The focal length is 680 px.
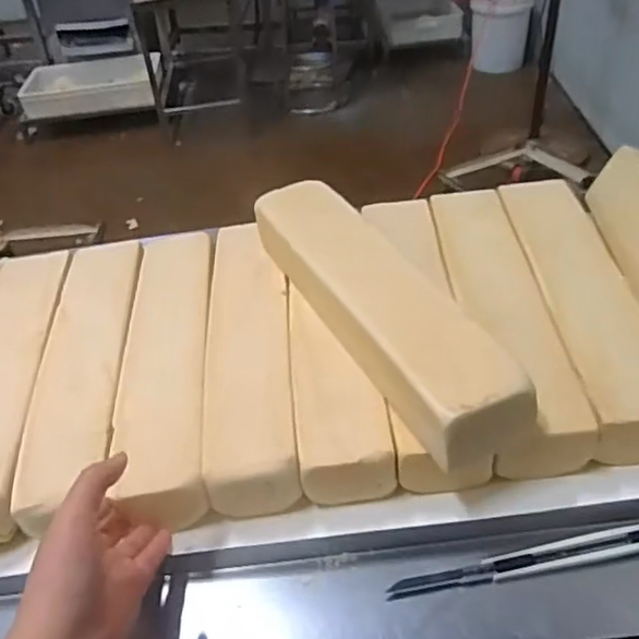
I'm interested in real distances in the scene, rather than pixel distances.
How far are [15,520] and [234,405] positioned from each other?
18.0cm

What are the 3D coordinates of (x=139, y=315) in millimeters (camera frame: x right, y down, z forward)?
(-172, -4, 648)

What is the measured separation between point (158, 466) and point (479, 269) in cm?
34.4

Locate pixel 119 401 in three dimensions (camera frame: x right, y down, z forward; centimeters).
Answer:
(-16.5, 6.8, 56.1)

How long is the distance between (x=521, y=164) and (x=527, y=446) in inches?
74.73

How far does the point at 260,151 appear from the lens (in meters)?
2.79

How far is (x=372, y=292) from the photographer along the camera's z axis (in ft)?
1.77

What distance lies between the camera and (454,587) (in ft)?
1.49

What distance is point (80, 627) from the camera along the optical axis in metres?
0.35

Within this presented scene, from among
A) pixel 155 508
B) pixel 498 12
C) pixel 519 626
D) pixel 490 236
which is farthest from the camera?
pixel 498 12

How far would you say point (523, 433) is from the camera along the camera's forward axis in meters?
0.49

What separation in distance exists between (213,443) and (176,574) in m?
0.10

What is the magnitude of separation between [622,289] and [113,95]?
2404mm

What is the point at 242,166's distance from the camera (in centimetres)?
277.6

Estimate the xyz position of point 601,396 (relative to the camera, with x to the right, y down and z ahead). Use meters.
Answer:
(0.212, 0.058, 0.511)

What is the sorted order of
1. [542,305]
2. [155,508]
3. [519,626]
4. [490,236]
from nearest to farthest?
[519,626]
[155,508]
[542,305]
[490,236]

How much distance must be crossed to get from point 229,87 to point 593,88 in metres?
1.41

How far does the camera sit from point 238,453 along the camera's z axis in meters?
0.51

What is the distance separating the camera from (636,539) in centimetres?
46.2

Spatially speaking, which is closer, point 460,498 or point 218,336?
point 460,498

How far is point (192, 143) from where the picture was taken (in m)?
2.79

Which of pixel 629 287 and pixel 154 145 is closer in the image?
pixel 629 287

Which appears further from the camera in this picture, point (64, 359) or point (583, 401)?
point (64, 359)
